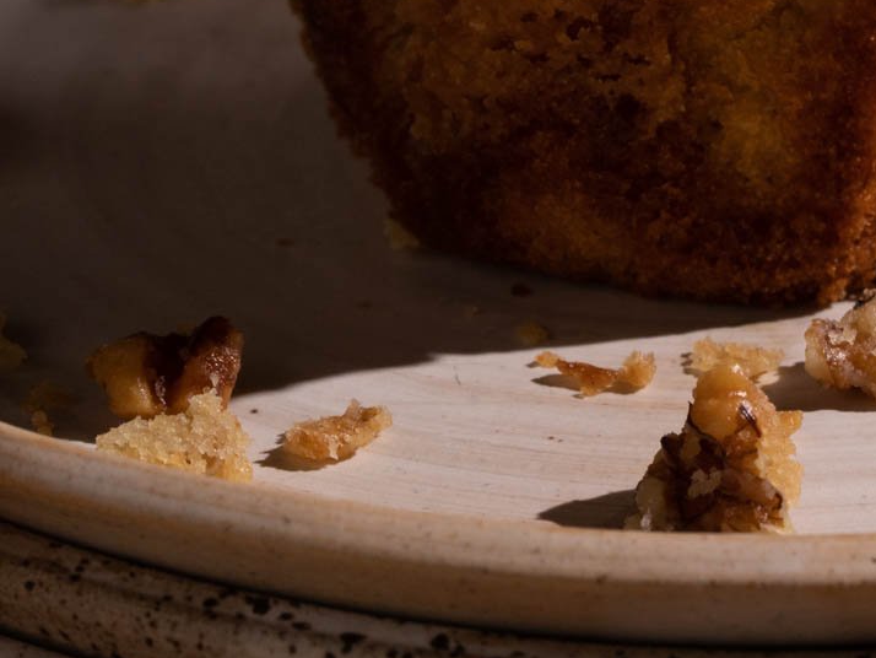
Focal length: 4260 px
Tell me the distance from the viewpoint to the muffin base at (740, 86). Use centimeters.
Around 30.2 centimeters.
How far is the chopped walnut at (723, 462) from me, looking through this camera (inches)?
Maybe 10.7 inches.
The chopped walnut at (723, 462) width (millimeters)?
It measures about 11 millimeters.
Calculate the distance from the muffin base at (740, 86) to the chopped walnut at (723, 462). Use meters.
Around 0.037 meters, point to point.
